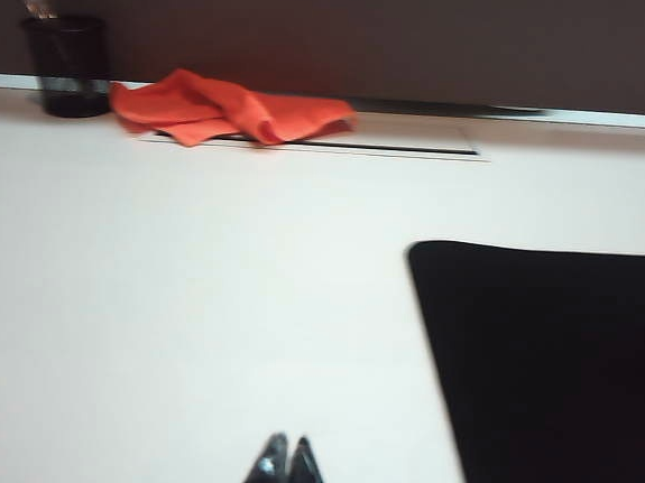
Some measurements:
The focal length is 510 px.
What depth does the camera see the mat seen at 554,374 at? approx. 29.6 cm
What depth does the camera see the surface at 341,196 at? approx. 48.5 cm
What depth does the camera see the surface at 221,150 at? approx. 56.2 cm
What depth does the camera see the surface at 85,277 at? approx. 36.0 cm
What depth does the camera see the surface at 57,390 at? approx. 27.4 cm
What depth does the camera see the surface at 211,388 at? approx. 28.0 cm
